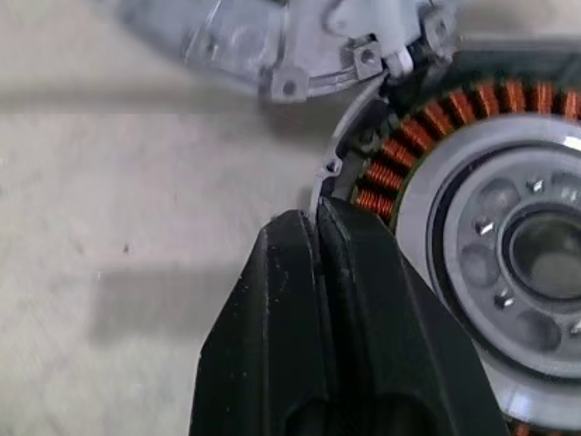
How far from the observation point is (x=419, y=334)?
2.56 inches

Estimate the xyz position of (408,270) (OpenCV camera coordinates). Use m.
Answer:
(0.015, 0.007, 0.074)

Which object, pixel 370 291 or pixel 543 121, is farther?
pixel 543 121

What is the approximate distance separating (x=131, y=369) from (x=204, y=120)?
6.6 cm

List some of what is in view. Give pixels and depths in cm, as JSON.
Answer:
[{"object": "motor housing", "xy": [550, 258], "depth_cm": 11.7}, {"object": "small hinge", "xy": [388, 13], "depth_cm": 11.6}]

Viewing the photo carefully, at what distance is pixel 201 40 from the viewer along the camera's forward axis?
0.391 ft

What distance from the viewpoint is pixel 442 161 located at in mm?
119

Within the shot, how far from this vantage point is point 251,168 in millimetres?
148

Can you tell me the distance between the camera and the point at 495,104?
12.2 cm

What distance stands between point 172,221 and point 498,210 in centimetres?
7.8

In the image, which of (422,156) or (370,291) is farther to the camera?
(422,156)

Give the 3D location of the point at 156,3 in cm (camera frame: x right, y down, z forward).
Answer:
(-2.9, -4.7, 11.7)

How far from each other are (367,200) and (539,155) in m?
0.038

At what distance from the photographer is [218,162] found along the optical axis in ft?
0.482

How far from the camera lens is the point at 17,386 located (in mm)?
127

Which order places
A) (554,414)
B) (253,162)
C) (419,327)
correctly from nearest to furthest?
(419,327) < (554,414) < (253,162)

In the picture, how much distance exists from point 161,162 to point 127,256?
0.026 meters

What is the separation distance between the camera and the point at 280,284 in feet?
0.232
